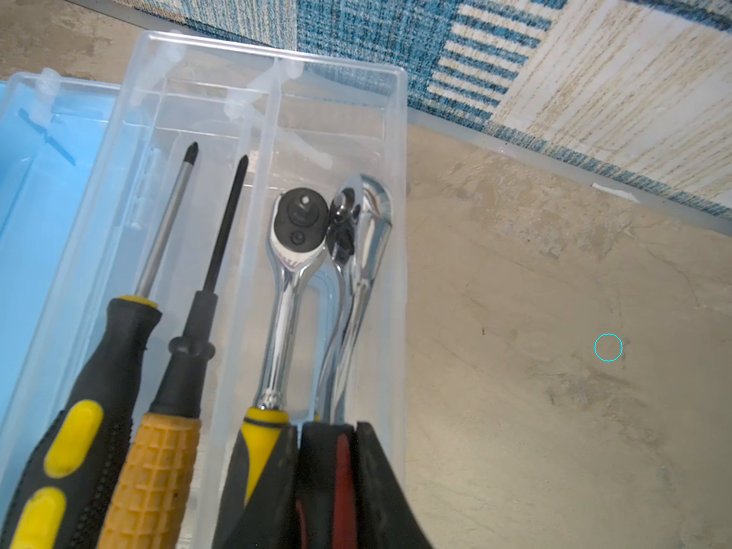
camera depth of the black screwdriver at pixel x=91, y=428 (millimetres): 95
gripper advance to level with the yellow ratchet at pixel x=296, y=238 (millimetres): 56
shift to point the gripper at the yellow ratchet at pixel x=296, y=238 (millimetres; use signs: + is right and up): [-10, 42]
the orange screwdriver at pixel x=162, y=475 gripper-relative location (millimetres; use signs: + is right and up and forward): [-49, -7, -3]
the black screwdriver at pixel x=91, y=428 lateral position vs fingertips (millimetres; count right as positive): -71
